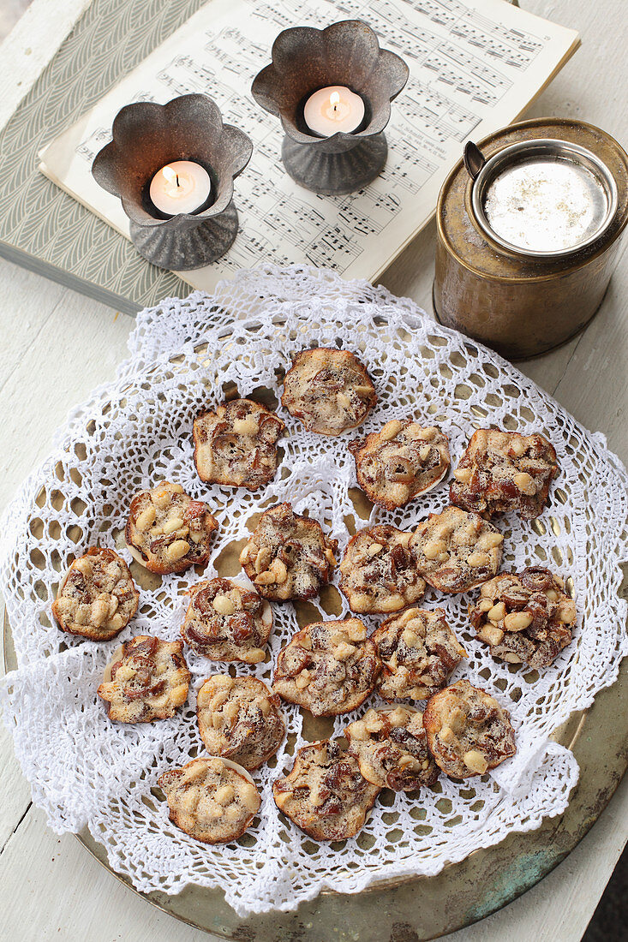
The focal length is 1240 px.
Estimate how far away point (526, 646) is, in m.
0.707
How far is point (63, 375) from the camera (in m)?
0.836
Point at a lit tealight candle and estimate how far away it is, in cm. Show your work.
Location: (180, 187)
Edges: (151, 199), (208, 176)
Size in pixels = sqrt((208 - 151)^2 + (199 - 176)^2) = 61 px
Real size ≈ 3.8 cm
Depth = focal length * real size / size in pixels = 1240 * 3.8 / 61 = 77.2 cm
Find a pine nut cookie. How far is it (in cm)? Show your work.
Location: (327, 667)
Edges: (275, 690), (374, 646)
Size in pixels = sqrt((374 - 275)^2 + (690 - 646)^2) = 108 px
Real size ≈ 6.2 cm
Depth = focal length * real size / size in pixels = 1240 * 6.2 / 108 = 71.2 cm
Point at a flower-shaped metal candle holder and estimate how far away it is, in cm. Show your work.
Location: (158, 151)
Edges: (161, 105), (191, 267)
Size in pixels = sqrt((191 - 161)^2 + (267 - 105)^2) = 165 px
Real size ≈ 10.1 cm
Depth = focal length * real size / size in pixels = 1240 * 10.1 / 165 = 75.9 cm
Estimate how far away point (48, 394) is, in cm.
83.4
